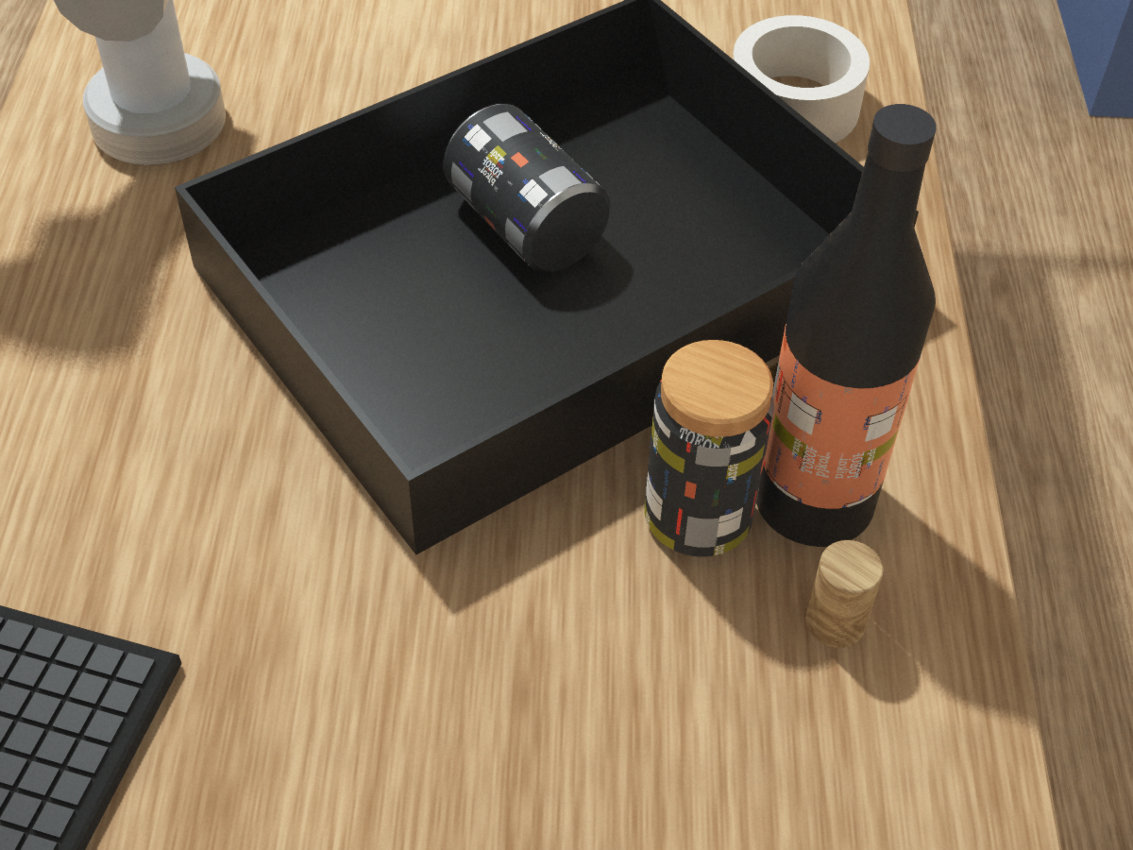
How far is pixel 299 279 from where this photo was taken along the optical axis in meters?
1.079

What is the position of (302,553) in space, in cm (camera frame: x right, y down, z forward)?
(-16.1, 7.9, 93.5)

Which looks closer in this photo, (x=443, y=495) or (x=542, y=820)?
(x=542, y=820)

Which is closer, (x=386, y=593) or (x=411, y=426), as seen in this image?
(x=386, y=593)

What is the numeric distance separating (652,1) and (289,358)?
0.420 m

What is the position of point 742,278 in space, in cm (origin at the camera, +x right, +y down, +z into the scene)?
(12.5, -10.4, 108.7)

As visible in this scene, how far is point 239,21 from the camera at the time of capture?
1269 mm

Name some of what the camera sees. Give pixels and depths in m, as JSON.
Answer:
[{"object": "bottle", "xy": [852, 347], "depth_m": 0.806}]

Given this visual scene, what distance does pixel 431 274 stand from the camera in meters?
1.084

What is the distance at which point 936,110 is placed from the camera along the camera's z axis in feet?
7.908

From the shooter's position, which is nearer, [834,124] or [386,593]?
[386,593]

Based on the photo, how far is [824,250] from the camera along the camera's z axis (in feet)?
2.637

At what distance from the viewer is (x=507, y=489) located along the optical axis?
94.9 cm

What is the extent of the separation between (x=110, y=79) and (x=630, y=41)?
0.394 meters

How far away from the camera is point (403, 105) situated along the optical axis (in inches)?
43.30

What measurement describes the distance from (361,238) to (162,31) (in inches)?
8.02

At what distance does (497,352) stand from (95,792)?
1.270ft

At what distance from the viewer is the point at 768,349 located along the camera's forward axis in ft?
3.382
